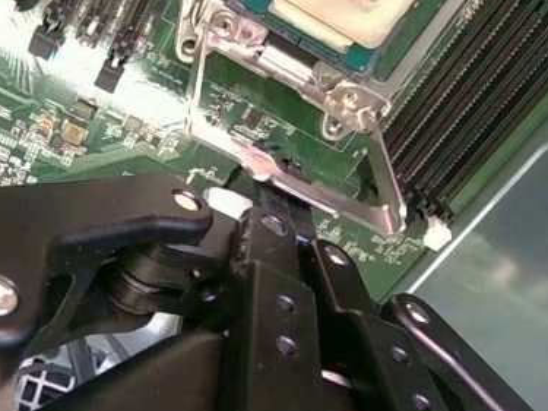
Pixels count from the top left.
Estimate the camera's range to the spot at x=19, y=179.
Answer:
7.9 in.
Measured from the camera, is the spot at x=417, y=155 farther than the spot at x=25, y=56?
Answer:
Yes.
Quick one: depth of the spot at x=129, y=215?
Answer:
3.9 in.
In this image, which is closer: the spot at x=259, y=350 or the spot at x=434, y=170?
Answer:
The spot at x=259, y=350.
